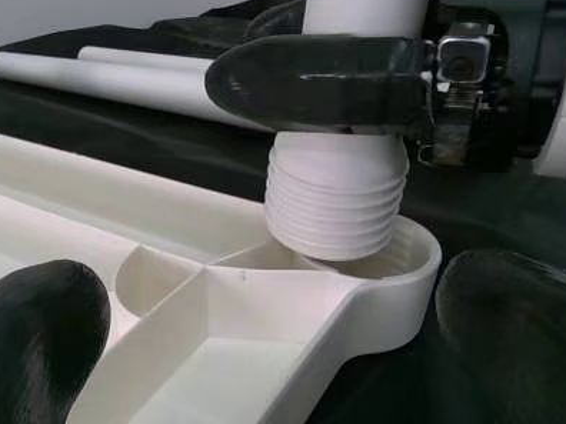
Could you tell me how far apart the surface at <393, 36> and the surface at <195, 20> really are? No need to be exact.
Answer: My estimate is 66 cm.
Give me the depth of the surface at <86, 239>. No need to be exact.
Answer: The depth is 23 cm.
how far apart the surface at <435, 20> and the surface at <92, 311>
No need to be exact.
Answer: 13 cm or so.
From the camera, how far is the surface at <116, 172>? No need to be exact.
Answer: The depth is 27 cm.
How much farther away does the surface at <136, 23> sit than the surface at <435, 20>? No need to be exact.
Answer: I'd say 55 cm.
